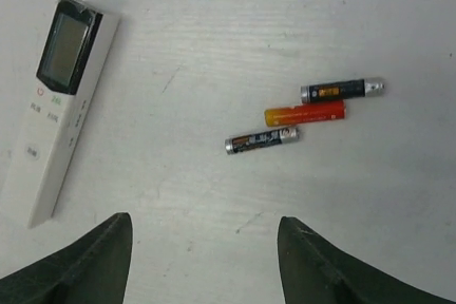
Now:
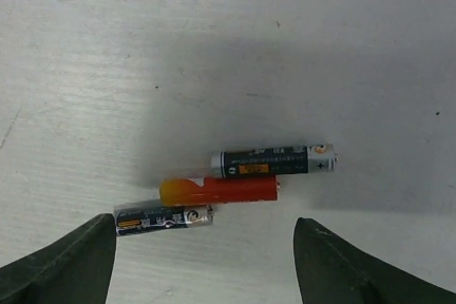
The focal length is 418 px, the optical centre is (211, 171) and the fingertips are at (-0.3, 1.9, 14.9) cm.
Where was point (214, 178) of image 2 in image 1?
[302, 104]
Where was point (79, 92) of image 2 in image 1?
[220, 51]
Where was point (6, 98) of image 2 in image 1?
[174, 58]
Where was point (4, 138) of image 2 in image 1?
[166, 85]
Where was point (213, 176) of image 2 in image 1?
[301, 103]
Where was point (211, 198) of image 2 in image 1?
[299, 118]
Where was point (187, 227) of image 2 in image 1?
[281, 143]
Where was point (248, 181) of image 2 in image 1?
[324, 104]
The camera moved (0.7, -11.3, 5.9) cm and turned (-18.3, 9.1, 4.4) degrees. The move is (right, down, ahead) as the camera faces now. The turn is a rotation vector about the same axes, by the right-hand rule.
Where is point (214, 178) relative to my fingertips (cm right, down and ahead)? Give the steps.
Match in image 1: (302, 104)
Lens distortion: small
With the camera's turn undone = (302, 104) rotated by (18.3, -9.1, -4.4) degrees = (229, -48)
Shift in y = -48 − 178 = -226 px
Pixels from centre = -48 − 171 = -219 px
Depth = (focal length × move down − pixels from centre × move ahead) ÷ shift = (418 × (-11.3) − (-219) × 5.9) ÷ (-226) = (-4723.4 − (-1292.1)) ÷ (-226) = -3431.3 ÷ (-226) = 15.2 cm
Right of the camera = (x − centre x) × depth ÷ focal length = (214 − 211) × 15.2 ÷ 418 = 0.1 cm
Down from the camera = (y − centre y) × depth ÷ focal length = (178 − 171) × 15.2 ÷ 418 = 0.3 cm
From the fingertips = (right, down, depth) − fingertips = (0.1, 0.3, 15.2) − (-0.3, 1.9, 14.9) = (0.4, -1.6, 0.3) cm
Between the fingers? maybe
